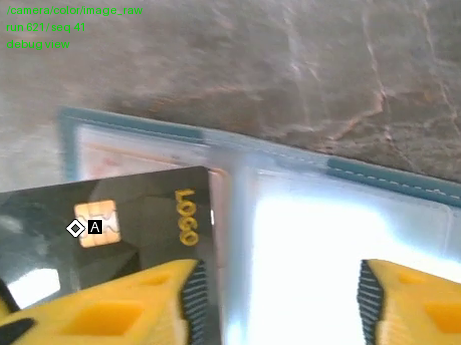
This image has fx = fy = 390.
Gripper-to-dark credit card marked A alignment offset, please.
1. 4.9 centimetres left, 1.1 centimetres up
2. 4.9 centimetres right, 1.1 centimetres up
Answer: 1.
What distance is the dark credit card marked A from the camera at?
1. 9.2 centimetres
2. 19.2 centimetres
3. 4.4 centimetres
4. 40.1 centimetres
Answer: 1.
